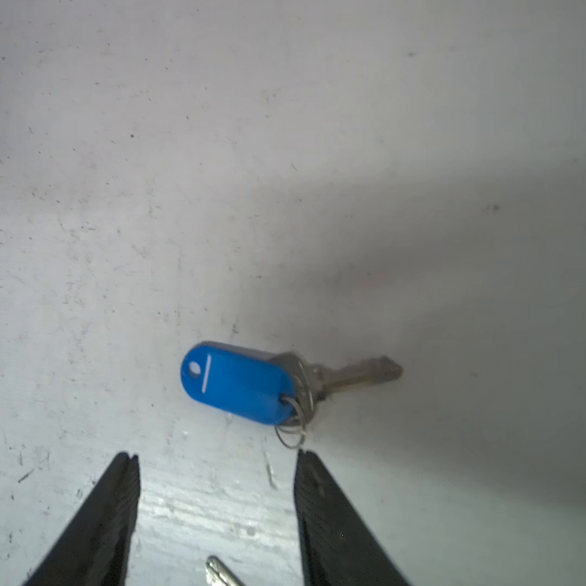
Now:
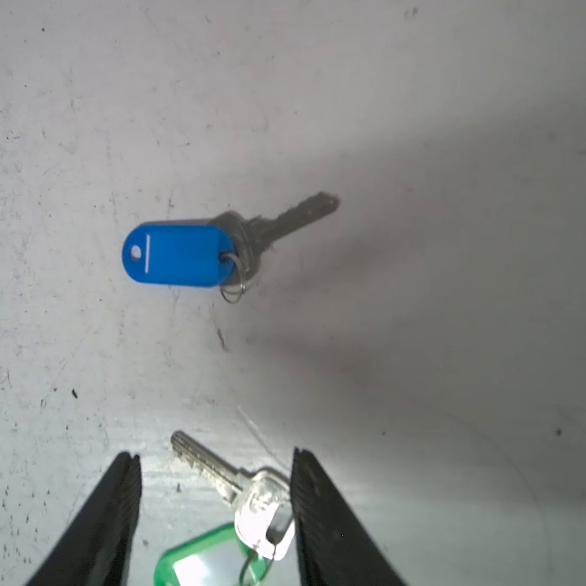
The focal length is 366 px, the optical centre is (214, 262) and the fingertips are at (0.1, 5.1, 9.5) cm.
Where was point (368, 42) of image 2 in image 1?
[448, 225]
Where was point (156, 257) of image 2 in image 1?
[215, 380]
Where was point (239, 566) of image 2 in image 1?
out of view
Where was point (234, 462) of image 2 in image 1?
out of view
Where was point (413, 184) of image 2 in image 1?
[477, 371]
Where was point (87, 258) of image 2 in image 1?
[144, 361]
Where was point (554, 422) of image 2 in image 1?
out of view
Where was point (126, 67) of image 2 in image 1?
[208, 190]
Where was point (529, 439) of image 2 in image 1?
out of view
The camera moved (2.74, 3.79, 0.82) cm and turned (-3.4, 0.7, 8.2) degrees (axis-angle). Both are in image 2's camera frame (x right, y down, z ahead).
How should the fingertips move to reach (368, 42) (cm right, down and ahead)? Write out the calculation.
Same point in image 1: (448, 225)
Lens distortion: small, but non-square pixels can throw off triangulation
Depth by eye ≈ 12.5 cm
Right of the camera ≈ 5.3 cm
Down from the camera ≈ -7.0 cm
Offset = (right, down, depth) - fingertips = (5.3, -7.0, 12.5) - (0.1, 5.1, 9.5) = (5.2, -12.1, 3.0) cm
Between the fingers? no
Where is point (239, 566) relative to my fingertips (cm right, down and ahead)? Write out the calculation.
Same point in image 1: out of view, so can't triangulate
Depth by eye ≈ 13.7 cm
Right of the camera ≈ 0.9 cm
Down from the camera ≈ 10.6 cm
Offset = (right, down, depth) - fingertips = (0.9, 10.6, 13.7) - (0.1, 5.1, 9.5) = (0.8, 5.5, 4.2) cm
Between the fingers? no
